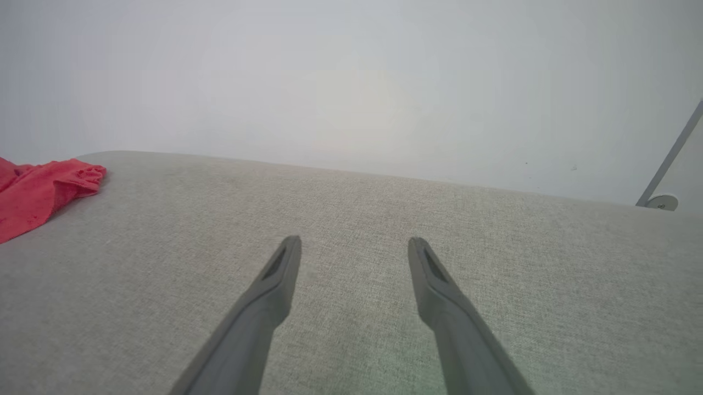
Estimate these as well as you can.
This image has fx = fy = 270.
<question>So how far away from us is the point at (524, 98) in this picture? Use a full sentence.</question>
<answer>Looking through the camera, the point at (524, 98) is about 351 millimetres away.</answer>
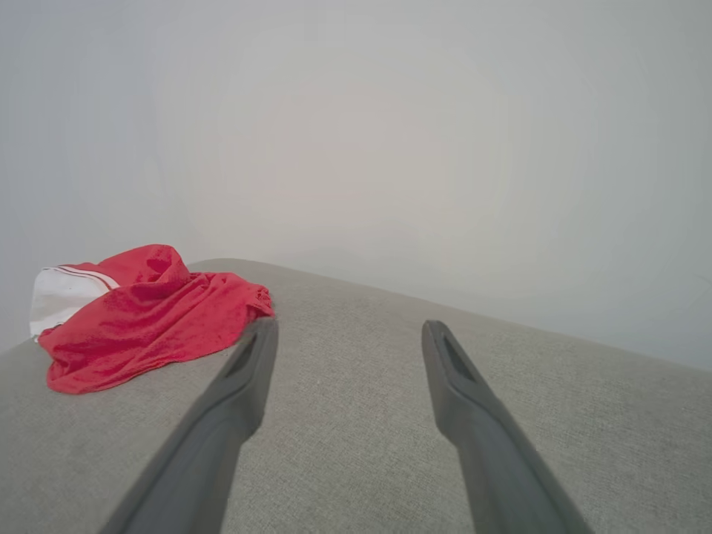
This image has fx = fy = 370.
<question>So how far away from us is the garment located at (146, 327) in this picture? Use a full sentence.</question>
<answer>Looking through the camera, the garment located at (146, 327) is about 361 millimetres away.</answer>
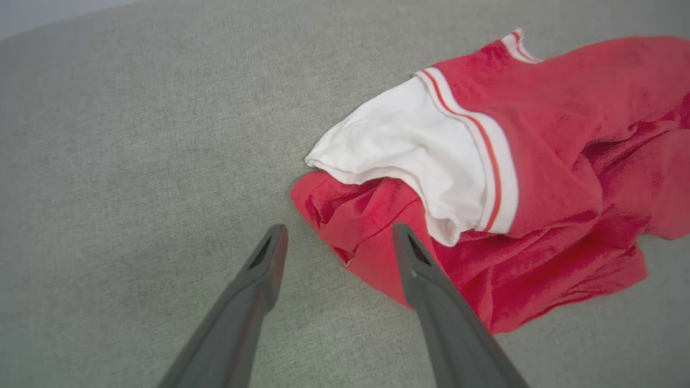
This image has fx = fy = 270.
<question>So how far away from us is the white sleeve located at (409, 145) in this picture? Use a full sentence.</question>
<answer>Looking through the camera, the white sleeve located at (409, 145) is about 157 millimetres away.</answer>
